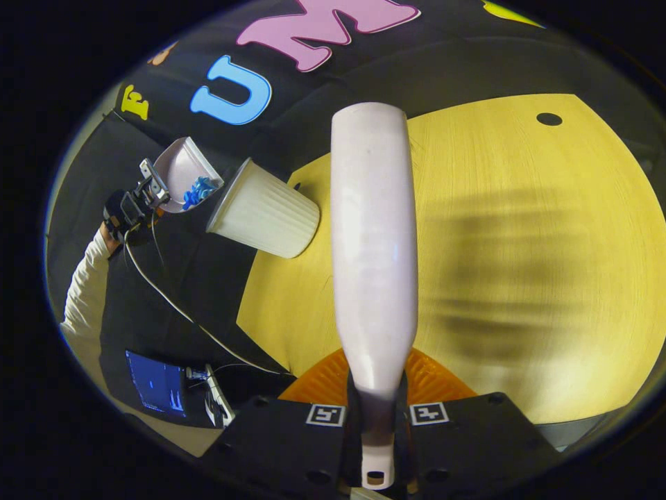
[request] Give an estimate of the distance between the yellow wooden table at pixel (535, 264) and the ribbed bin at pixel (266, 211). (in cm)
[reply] 48.6
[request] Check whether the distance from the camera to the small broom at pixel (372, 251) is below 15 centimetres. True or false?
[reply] true
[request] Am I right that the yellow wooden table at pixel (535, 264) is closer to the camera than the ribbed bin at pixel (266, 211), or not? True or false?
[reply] true
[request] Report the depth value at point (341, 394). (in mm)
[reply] 81
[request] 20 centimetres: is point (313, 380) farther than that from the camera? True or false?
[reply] false
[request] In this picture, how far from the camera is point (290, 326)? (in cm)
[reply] 52.1
